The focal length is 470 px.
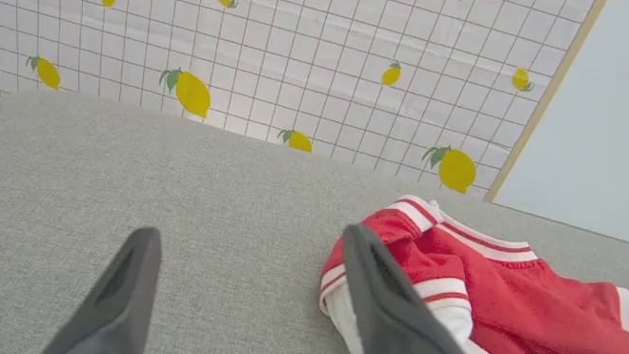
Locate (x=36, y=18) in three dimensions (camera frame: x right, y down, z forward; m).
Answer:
(-0.588, -0.342, 0.919)

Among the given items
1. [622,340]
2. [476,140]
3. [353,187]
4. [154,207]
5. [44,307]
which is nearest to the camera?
[44,307]

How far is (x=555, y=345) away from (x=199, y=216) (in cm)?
22.8

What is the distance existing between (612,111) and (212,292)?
1.166m

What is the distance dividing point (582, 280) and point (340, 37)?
0.647 meters

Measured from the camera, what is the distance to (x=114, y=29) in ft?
3.044

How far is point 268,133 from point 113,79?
360 millimetres

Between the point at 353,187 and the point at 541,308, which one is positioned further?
the point at 353,187

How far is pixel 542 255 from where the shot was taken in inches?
17.28

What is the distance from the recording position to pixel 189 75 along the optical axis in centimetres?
96.9

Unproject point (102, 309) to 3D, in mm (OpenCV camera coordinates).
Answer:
(-37, 23, 76)

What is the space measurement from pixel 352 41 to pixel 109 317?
2.983ft

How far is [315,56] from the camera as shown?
0.947 metres

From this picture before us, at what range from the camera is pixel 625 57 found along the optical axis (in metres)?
1.108

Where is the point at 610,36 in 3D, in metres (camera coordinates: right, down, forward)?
(0.611, -0.291, 1.089)

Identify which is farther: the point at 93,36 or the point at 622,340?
the point at 93,36

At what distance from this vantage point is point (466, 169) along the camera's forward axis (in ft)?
3.412

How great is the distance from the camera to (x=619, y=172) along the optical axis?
1226 millimetres

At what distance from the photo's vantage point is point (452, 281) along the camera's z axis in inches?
10.75

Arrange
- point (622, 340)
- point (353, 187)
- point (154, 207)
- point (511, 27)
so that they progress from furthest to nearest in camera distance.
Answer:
point (511, 27) > point (353, 187) > point (154, 207) > point (622, 340)

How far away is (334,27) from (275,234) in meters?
0.673

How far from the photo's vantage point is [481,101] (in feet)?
3.211

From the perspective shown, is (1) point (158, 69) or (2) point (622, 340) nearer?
(2) point (622, 340)
